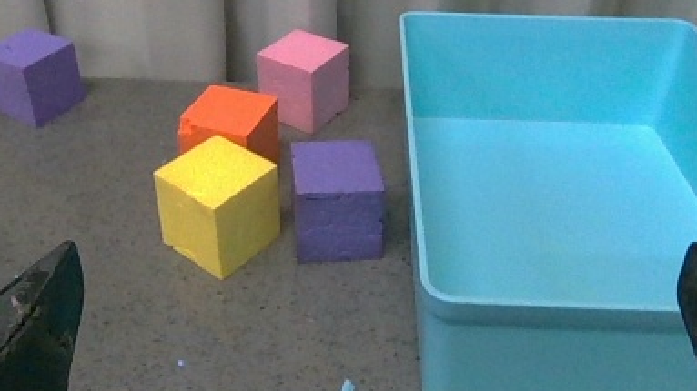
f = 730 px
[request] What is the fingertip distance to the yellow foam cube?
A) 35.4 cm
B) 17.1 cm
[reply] A
